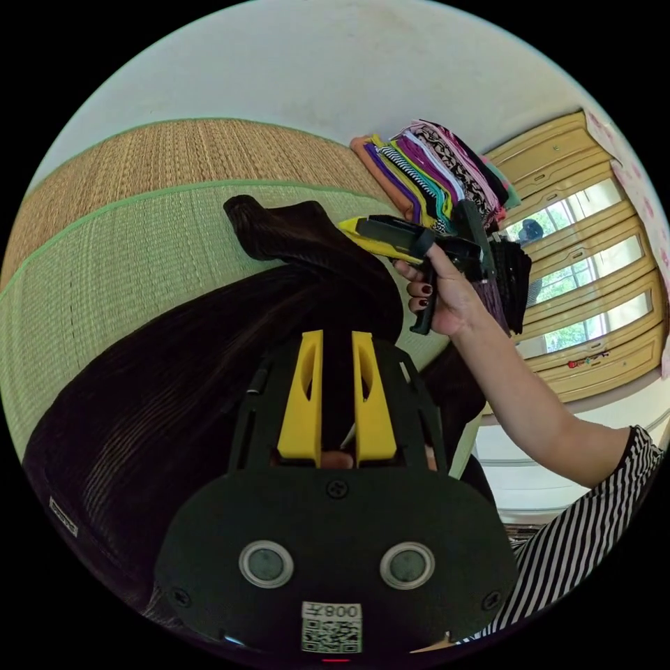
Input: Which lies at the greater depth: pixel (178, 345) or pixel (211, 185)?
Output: pixel (211, 185)
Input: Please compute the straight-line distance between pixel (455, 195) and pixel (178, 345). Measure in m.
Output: 0.733
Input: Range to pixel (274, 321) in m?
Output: 0.205
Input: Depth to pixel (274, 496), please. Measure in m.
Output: 0.044
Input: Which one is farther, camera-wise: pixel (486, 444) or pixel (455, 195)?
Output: pixel (486, 444)
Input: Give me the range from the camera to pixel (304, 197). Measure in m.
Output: 0.313
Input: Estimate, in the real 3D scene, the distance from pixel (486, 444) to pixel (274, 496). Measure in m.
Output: 2.326
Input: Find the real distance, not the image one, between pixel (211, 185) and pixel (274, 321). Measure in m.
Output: 0.253
